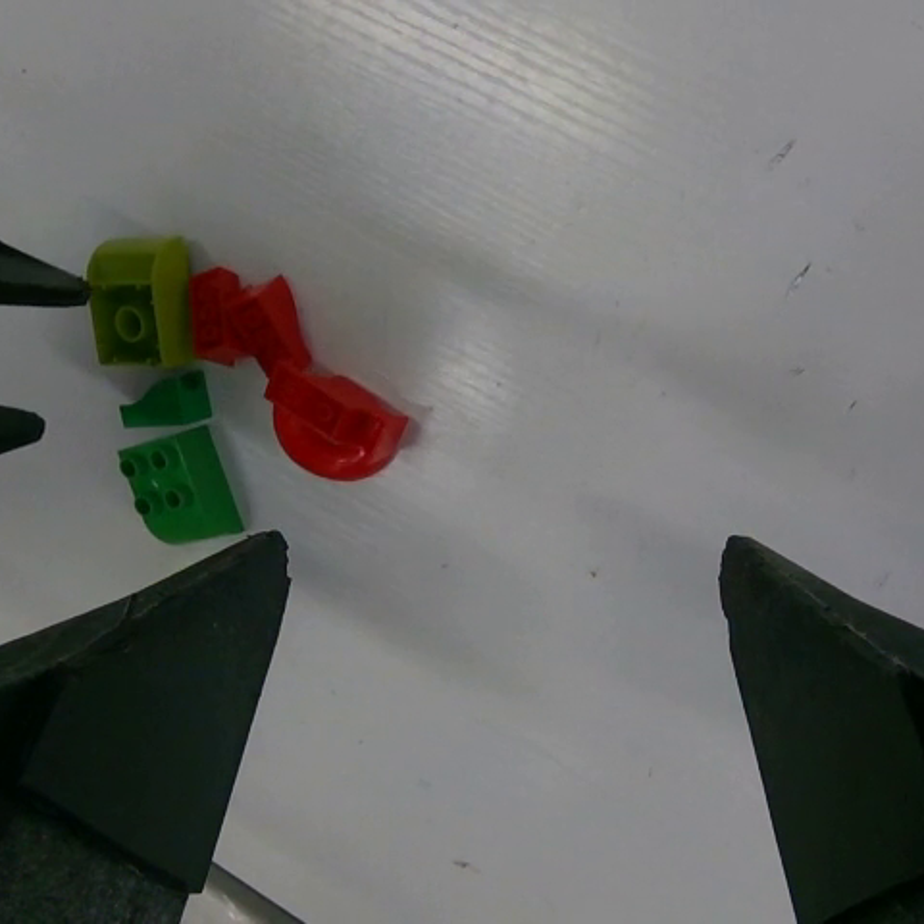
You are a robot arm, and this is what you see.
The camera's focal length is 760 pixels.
- Width of the green lego at 185,501 please. In cm, please.
= 3.7
